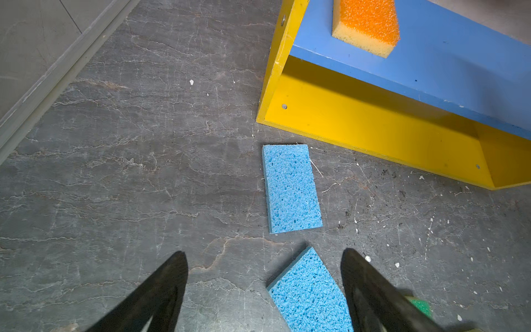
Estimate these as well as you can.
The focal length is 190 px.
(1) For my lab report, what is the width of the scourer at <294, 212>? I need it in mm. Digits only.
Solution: 76
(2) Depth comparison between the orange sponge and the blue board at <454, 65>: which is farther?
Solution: blue board
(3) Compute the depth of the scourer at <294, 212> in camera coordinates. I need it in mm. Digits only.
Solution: 259
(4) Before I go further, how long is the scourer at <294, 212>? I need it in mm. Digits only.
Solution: 119
